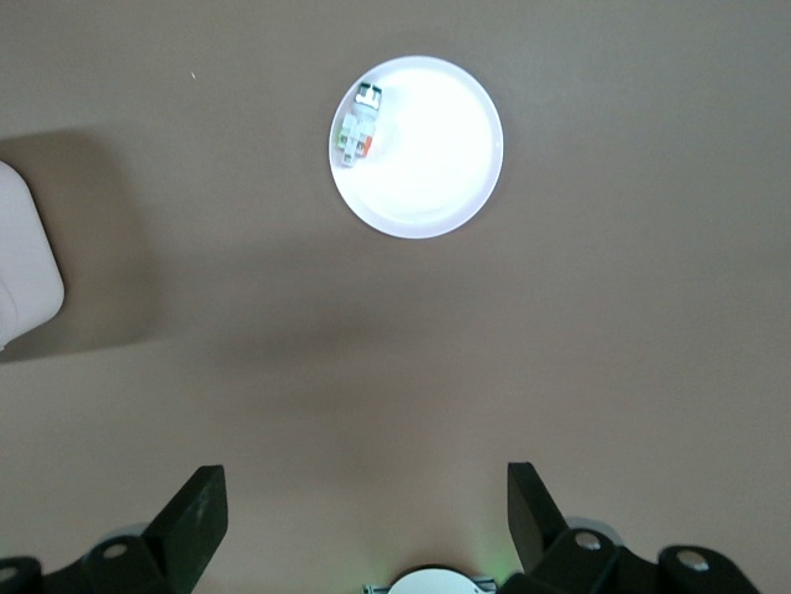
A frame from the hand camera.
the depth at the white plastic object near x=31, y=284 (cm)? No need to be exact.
51
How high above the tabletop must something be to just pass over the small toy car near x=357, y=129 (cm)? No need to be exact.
4
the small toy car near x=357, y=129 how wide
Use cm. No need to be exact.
3
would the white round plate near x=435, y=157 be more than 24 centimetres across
no
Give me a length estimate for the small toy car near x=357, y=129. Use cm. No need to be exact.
8
